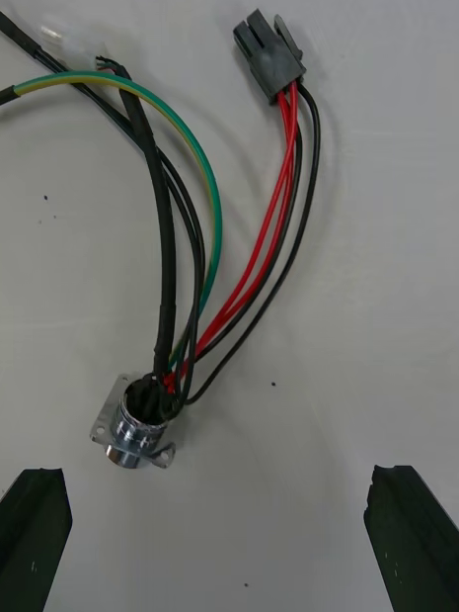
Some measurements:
Point (114, 587) is farther from the camera than point (327, 43) by 62 mm.
From where the picture was taken, point (73, 17) is about 145 mm away.
Measured from the camera, point (441, 282) is 146 mm away.
Between point (441, 282) and point (327, 43), the distance is 96 mm.
From the lens, point (423, 454) is about 160 mm away.
The range from the camera to point (218, 243) is 149 mm.
In camera coordinates, point (167, 277) has a depth of 150 mm.
In the real scene, point (73, 17) and point (167, 277) are separated by 105 mm, point to point.
